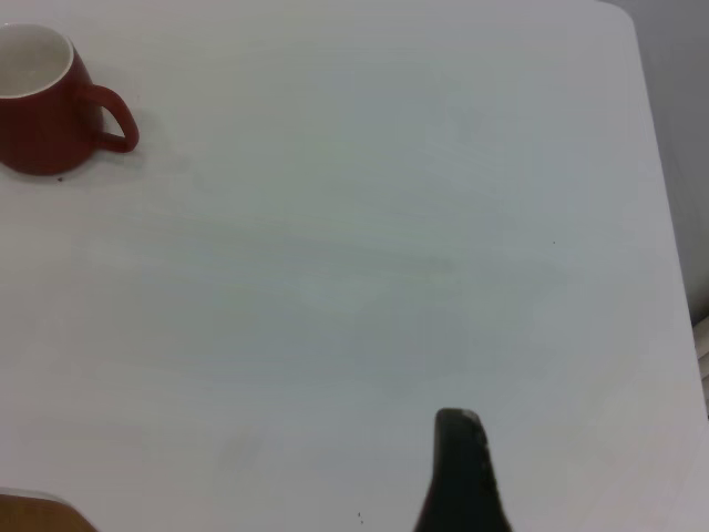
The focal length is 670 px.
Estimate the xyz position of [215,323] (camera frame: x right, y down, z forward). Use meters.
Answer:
(-0.100, 0.039, 0.506)

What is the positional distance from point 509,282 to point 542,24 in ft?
1.02

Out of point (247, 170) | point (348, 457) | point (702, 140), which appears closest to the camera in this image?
point (348, 457)

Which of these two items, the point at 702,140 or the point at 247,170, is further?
the point at 702,140

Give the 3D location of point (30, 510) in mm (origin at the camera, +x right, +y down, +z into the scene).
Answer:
(-202, 152, 432)

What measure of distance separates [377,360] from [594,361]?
0.17 metres

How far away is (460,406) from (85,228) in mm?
320

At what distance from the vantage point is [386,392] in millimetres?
491

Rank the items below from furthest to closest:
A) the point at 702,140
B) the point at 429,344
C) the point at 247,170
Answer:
1. the point at 702,140
2. the point at 247,170
3. the point at 429,344

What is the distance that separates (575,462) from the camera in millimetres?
478

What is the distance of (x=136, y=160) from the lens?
0.57 meters

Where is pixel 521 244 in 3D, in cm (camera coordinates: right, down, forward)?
(14.4, -2.3, 56.4)

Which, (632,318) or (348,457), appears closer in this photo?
(348,457)

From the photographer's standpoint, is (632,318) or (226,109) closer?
(632,318)

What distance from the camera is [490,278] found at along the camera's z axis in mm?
545

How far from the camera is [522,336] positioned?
0.52m

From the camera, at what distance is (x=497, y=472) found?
0.47m

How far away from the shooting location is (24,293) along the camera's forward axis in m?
0.51

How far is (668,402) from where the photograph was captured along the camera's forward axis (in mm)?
505

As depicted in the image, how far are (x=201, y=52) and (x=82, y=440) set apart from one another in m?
0.37

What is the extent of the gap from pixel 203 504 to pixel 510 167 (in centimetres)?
37.8

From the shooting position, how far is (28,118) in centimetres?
47.9

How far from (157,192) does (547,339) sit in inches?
13.17
